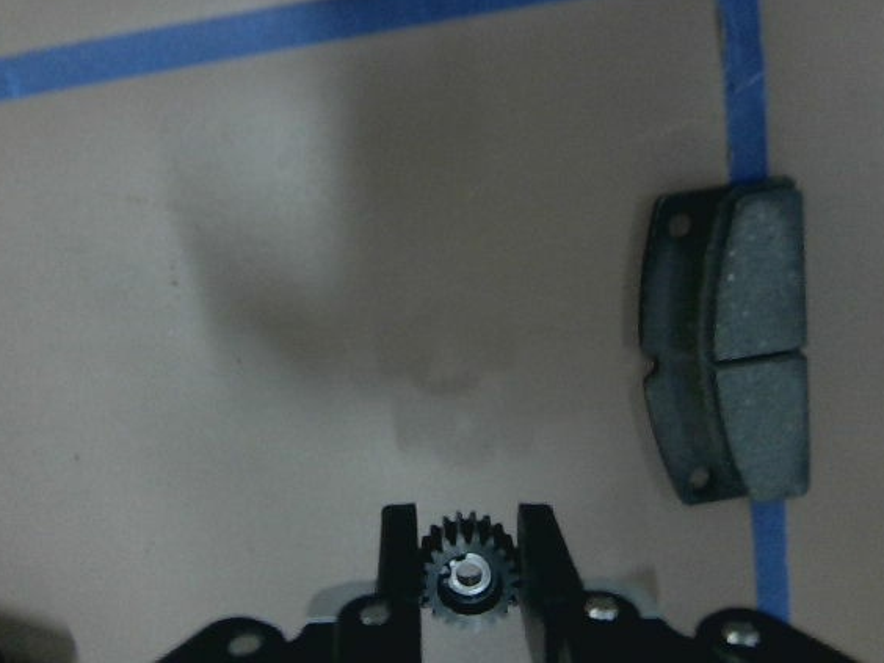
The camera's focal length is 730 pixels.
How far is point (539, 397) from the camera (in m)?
0.199
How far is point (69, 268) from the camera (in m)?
0.184
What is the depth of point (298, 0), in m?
0.169
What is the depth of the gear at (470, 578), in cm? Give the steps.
True span ≈ 2.1 cm
Endpoints: (468, 516), (472, 627)
Apparent span = sqrt((472 - 468)^2 + (627 - 516)^2) = 111 px
Depth = focal length * true span / apparent span = 730 * 2.1 / 111 = 13.8 cm
